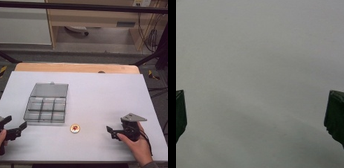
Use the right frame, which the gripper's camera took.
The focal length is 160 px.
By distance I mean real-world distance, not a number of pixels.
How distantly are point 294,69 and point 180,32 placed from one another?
15.0cm

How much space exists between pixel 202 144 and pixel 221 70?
73 mm

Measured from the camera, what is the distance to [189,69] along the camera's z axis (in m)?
0.161

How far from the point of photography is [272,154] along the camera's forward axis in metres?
0.114

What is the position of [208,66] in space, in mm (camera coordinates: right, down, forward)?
(-53, -18, 162)

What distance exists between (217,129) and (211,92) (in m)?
0.036

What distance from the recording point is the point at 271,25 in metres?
0.194

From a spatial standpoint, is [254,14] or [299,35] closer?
[299,35]

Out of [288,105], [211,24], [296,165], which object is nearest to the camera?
[296,165]

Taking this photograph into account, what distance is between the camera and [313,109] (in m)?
0.133

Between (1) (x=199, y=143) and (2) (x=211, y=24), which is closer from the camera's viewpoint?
(1) (x=199, y=143)

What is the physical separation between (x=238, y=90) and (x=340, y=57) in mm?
101

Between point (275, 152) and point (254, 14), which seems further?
point (254, 14)

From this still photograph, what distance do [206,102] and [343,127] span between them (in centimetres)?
10.4

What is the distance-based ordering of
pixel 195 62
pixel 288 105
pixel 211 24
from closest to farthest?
pixel 288 105 < pixel 195 62 < pixel 211 24

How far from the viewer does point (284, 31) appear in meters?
0.187

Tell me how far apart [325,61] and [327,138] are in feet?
0.240

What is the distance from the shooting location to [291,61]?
162 millimetres

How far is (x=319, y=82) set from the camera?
14.7cm

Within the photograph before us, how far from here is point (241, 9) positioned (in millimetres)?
218

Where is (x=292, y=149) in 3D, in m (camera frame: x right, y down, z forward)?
(0.022, 0.046, 0.116)

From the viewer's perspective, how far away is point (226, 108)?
13.5 cm

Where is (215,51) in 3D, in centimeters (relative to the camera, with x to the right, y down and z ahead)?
(-4.9, -3.6, 17.4)
